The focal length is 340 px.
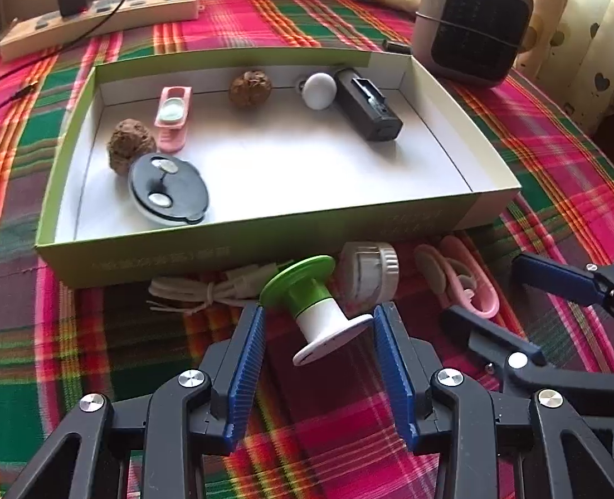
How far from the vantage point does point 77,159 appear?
149mm

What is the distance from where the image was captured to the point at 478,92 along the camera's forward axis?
0.300 meters

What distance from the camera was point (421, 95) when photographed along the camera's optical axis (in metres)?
0.231

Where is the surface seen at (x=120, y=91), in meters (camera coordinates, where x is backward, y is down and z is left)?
(-0.191, -0.105, 0.128)

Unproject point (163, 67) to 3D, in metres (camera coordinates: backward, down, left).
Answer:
(-0.189, -0.117, 0.096)

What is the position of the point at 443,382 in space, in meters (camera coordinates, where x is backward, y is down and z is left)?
(-0.075, 0.033, -0.033)

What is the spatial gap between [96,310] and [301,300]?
0.091 meters

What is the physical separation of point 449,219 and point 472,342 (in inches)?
2.65

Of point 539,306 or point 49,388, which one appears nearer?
point 49,388

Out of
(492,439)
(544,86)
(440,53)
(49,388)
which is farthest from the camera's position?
(544,86)

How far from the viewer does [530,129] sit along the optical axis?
0.281 m

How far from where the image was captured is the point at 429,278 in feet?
0.535

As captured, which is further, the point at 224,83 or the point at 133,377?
the point at 224,83

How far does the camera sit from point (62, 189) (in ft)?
0.424

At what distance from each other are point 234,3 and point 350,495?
19.04 inches

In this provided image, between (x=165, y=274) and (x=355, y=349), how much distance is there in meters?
0.086

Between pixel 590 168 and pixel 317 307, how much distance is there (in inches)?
13.94

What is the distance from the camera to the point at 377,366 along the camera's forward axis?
0.451ft

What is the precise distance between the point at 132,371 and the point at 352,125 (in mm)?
195

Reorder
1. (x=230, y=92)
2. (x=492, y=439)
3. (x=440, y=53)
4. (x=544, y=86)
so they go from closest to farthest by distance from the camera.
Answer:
(x=492, y=439) < (x=230, y=92) < (x=440, y=53) < (x=544, y=86)

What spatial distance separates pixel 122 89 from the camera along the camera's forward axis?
190 millimetres

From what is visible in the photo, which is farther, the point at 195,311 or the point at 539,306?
the point at 539,306

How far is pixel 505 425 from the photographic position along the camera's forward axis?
0.210 ft
